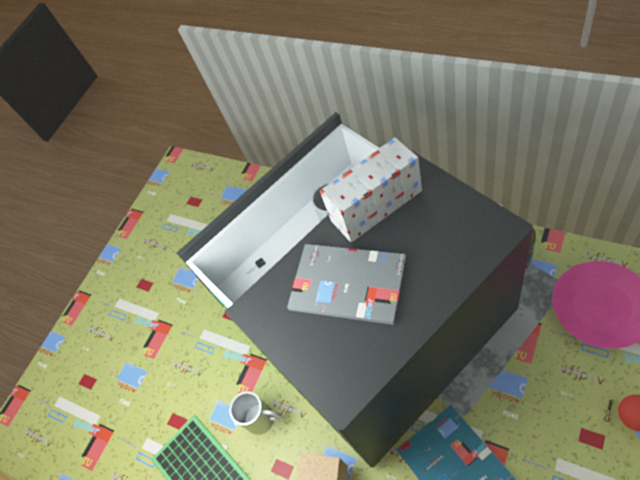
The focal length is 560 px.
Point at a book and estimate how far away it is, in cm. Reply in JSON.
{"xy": [348, 283], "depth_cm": 97.4}
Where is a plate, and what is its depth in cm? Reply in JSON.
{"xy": [599, 304], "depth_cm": 121.0}
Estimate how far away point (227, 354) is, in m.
1.349
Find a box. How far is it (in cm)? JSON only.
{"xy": [373, 189], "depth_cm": 95.3}
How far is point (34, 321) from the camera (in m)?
2.359
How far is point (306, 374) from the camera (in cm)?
91.9
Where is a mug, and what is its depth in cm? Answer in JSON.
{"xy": [248, 411], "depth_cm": 126.2}
